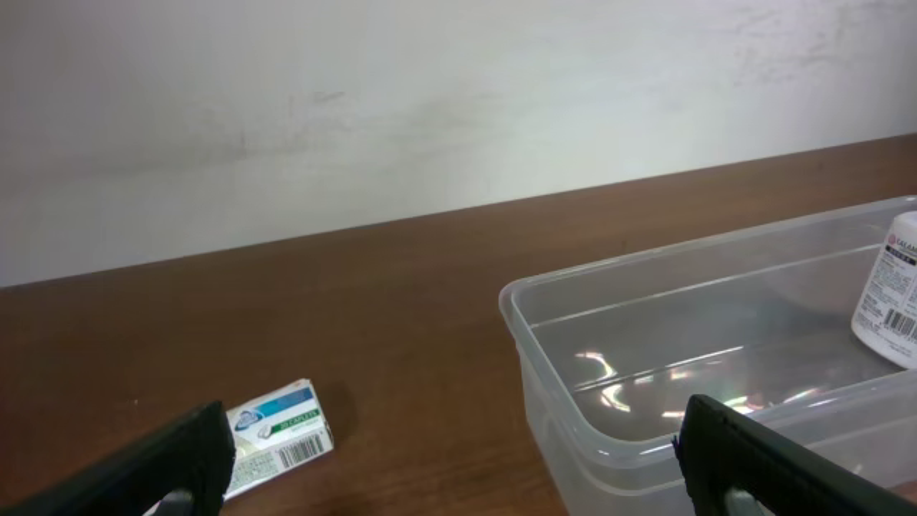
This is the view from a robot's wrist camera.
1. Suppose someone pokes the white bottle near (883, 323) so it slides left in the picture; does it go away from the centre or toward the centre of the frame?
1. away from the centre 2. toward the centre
2.
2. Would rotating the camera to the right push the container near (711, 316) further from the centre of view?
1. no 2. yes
1.
